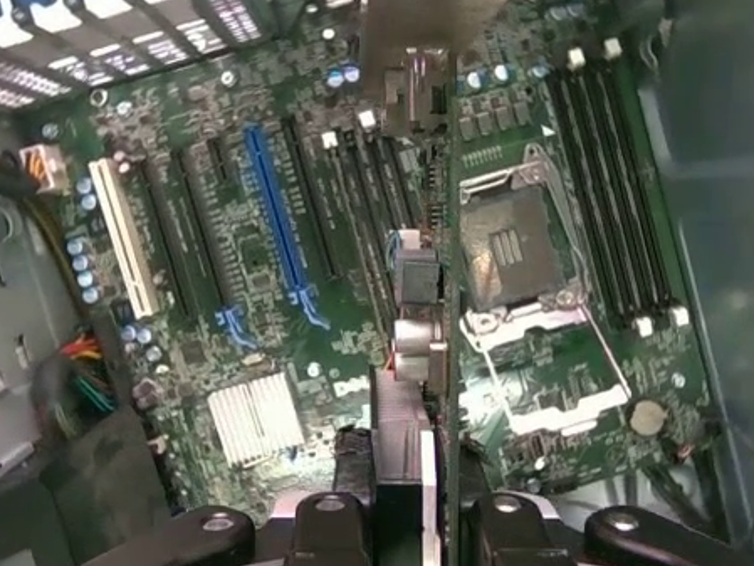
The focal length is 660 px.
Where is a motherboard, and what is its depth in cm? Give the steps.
Position in the image: (235, 200)
Opposite edges: (118, 331), (660, 194)
Apparent size = sqrt((660 - 118)^2 + (331 - 194)^2) = 559 px
Real size: about 30.5 cm
Distance from the camera = focal length * real size / apparent size = 660 * 30.5 / 559 = 36.0 cm
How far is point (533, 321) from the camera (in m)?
0.355
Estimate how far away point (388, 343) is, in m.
0.361
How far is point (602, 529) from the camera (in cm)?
9.8
